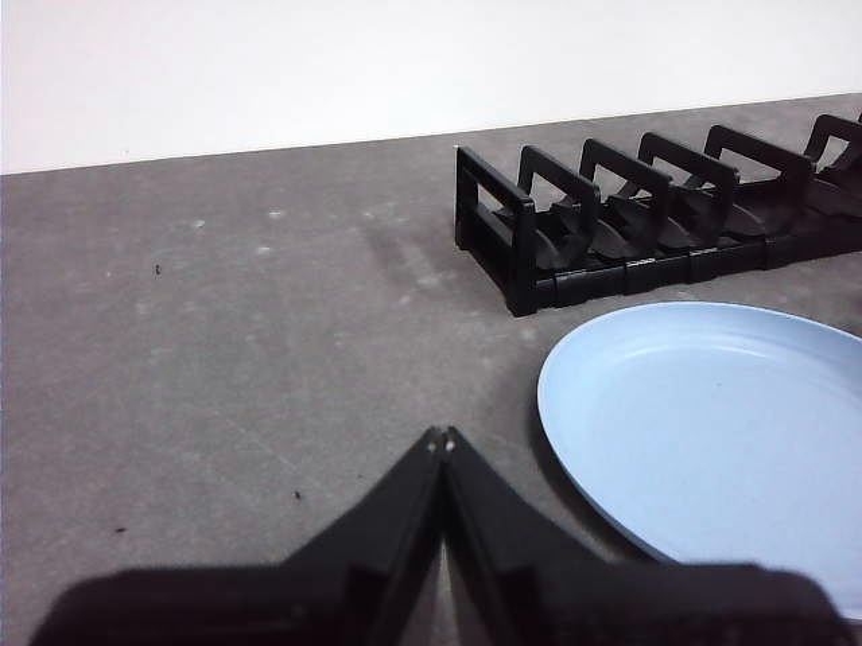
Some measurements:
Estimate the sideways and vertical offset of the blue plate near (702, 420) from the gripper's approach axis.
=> Move the gripper 5.1 inches right and 3.2 inches down.
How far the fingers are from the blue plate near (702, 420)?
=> About 8.6 inches from the blue plate.
